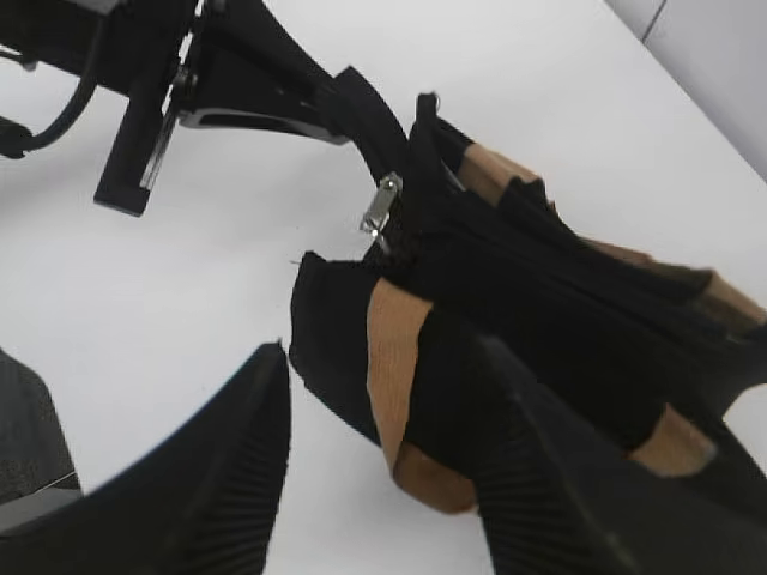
the zipper near (380, 206) sideways correction (meters; use signs: + is left):
-0.003
side offset from the fingertips to the black bag near (539, 298) (meters; positive means left):
-0.070
the zipper near (380, 206) z-depth (meters):
0.267
fingertip approach offset of the black bag near (539, 298) (meters):
0.120
